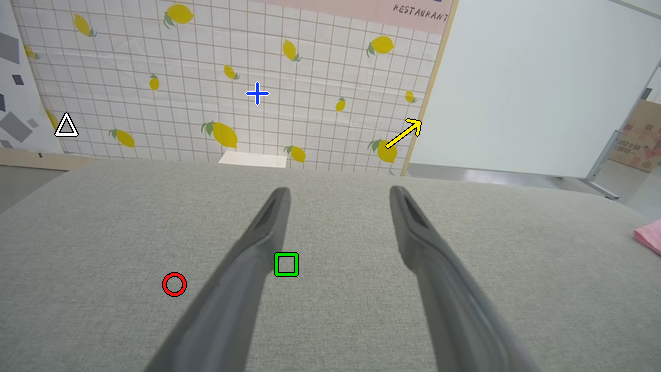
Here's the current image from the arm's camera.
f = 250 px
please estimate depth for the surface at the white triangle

approximately 79.5 cm

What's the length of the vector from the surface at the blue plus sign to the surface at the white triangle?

approximately 64.5 cm

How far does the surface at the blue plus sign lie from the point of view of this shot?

approximately 80.2 cm

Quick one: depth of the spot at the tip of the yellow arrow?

approximately 88.9 cm

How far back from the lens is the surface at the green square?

approximately 23.7 cm

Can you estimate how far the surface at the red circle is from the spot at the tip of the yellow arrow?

approximately 86.4 cm

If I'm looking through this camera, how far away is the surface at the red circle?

approximately 20.6 cm

